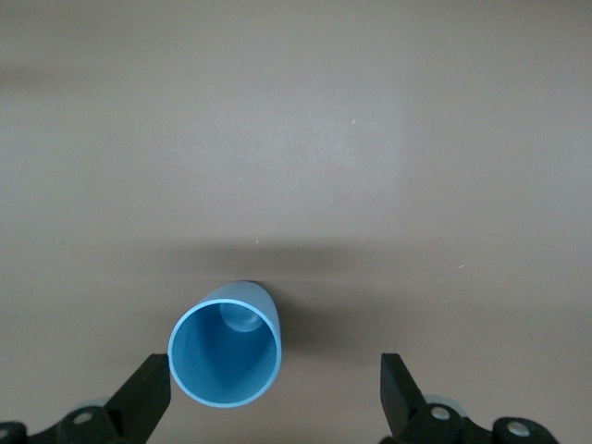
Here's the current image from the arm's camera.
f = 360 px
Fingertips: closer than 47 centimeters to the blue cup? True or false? True.
